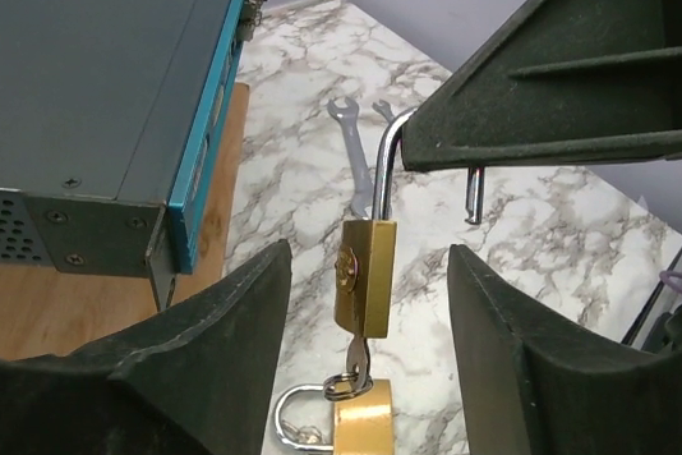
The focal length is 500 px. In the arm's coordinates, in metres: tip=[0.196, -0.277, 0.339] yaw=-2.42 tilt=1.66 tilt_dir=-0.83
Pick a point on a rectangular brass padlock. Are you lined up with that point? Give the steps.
Rectangular brass padlock: pixel (365, 258)
Where the gripper would land if it went straight down: (369, 257)
Error right in the image ≈ -0.003 m
Error up in the image ≈ -0.011 m
Image right, in the arm's axes = (cos(yaw), sin(yaw)) = (cos(-2.42), sin(-2.42)) = (-0.751, -0.661)
Image up, in the arm's axes = (-sin(yaw), cos(yaw)) = (0.661, -0.751)
Move = error right · image right + error up · image up = -0.003 · (-0.751, -0.661) + (-0.011) · (0.661, -0.751) = (-0.005, 0.010) m
Goal = tip + move = (0.196, -0.277) + (-0.005, 0.010) = (0.191, -0.267) m
Length of the move = √((-0.005)² + 0.010²) = 0.011 m
Lined up (within 0.02 m)? 0.011 < 0.02, so yes
